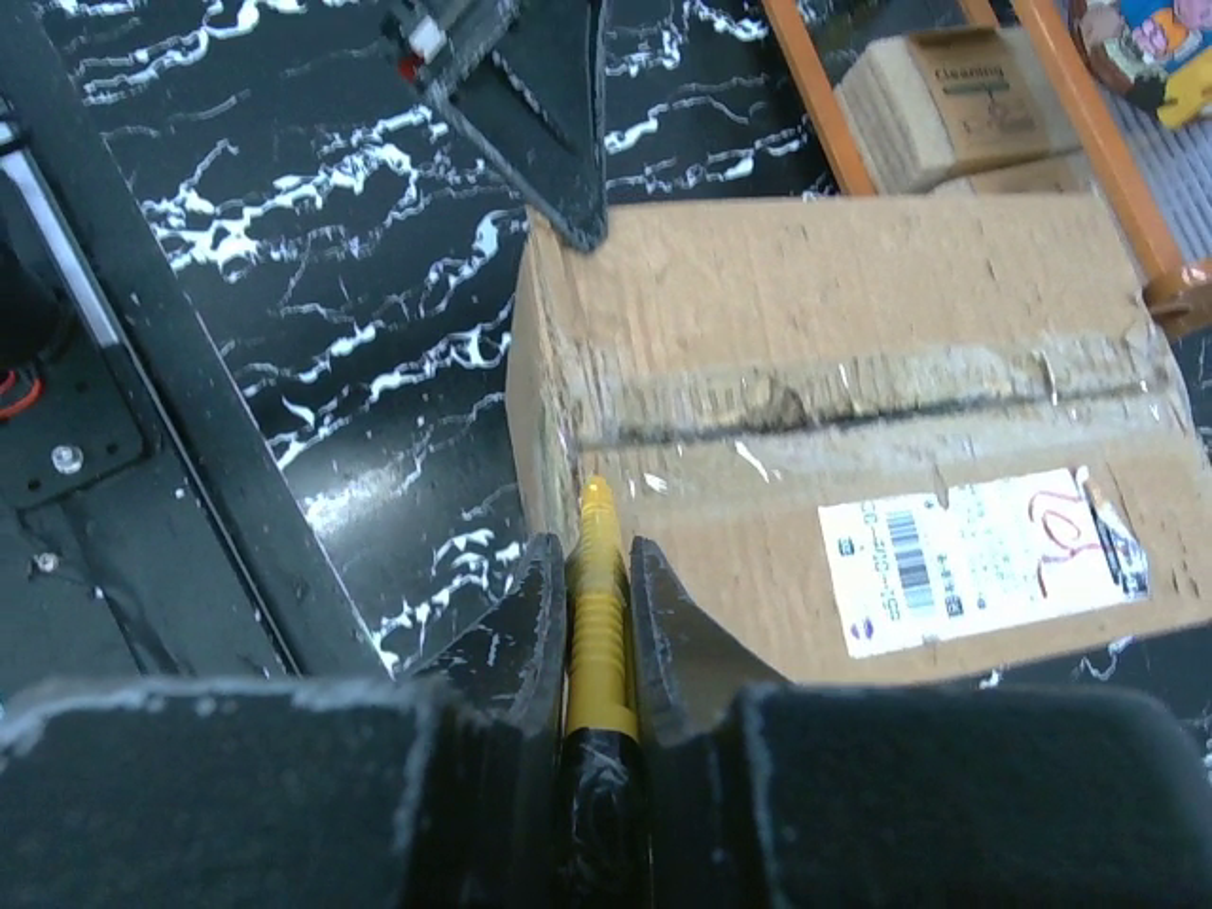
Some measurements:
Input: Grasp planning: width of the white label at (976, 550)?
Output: 5.2 centimetres wide.
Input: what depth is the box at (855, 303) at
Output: It's roughly 28.4 centimetres from the lens.
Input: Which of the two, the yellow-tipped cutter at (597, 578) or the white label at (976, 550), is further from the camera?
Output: The white label is the farther one.
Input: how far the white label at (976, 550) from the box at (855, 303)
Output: Approximately 10.2 centimetres.
